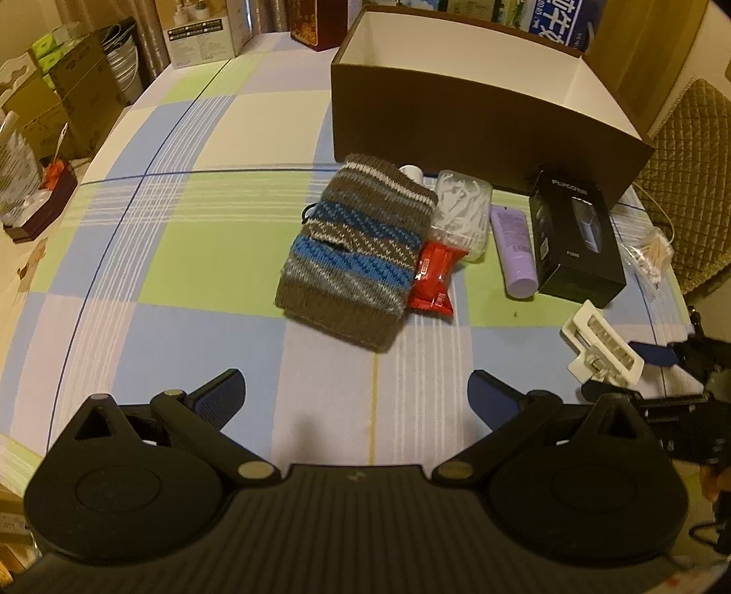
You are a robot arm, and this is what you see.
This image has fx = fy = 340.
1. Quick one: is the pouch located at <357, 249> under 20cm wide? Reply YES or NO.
YES
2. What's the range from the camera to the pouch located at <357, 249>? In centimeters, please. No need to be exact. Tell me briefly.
Looks like 25cm.
